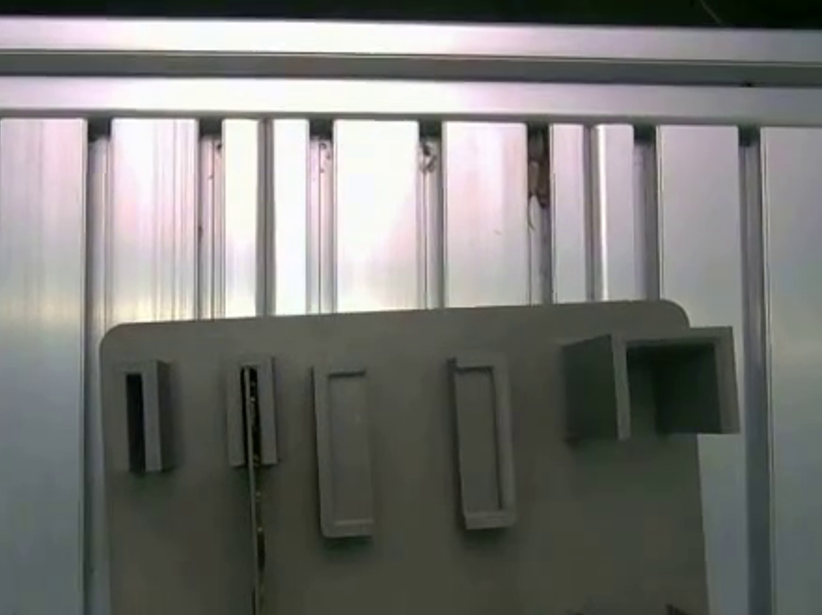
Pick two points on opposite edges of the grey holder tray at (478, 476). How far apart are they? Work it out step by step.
Physical span ~ 20.5 cm
Opposite edges: (112, 582), (702, 554)
Span in the image = sqrt((702 - 112)**2 + (582 - 554)**2) = 591 px
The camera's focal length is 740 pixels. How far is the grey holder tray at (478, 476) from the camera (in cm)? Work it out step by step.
Distance from the camera = focal length * physical span / span in the image = 740 * 20.5 / 591 = 25.7 cm
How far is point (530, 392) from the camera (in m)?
0.256
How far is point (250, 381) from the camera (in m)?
0.234
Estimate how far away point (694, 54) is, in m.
0.269
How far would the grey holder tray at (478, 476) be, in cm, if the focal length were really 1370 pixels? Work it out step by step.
Distance from the camera = focal length * physical span / span in the image = 1370 * 20.5 / 591 = 47.5 cm
